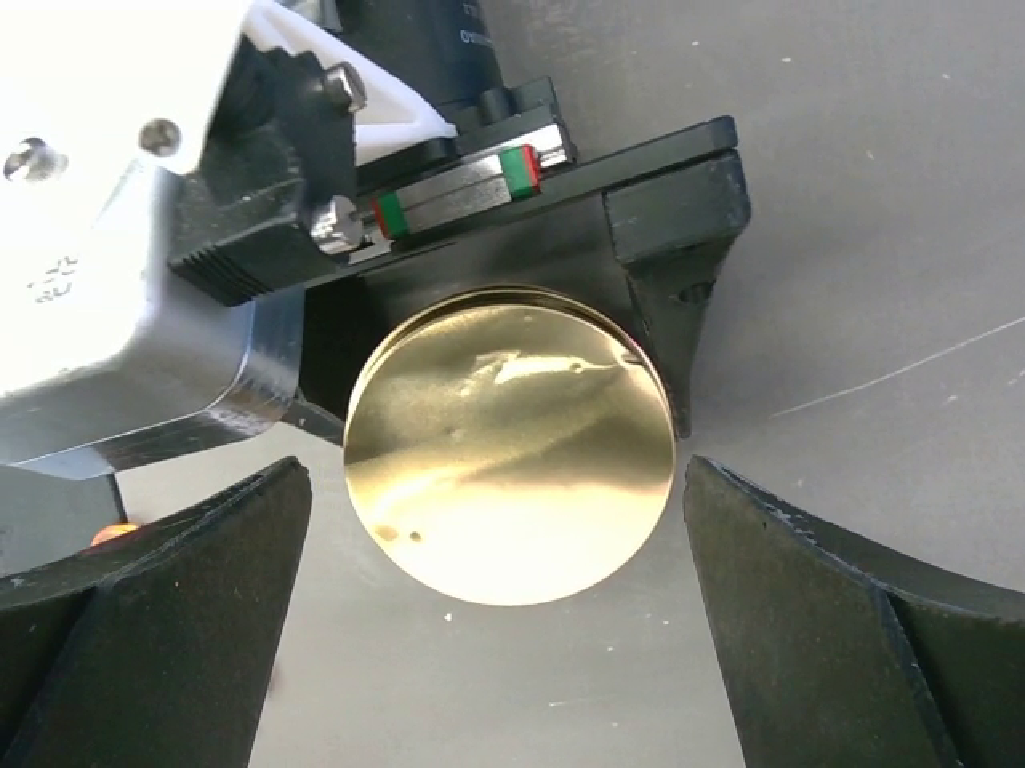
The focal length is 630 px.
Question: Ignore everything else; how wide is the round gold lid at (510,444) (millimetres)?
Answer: Around 82 millimetres, I'd say.

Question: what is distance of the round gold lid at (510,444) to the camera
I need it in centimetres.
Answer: The round gold lid at (510,444) sits about 15.6 centimetres away.

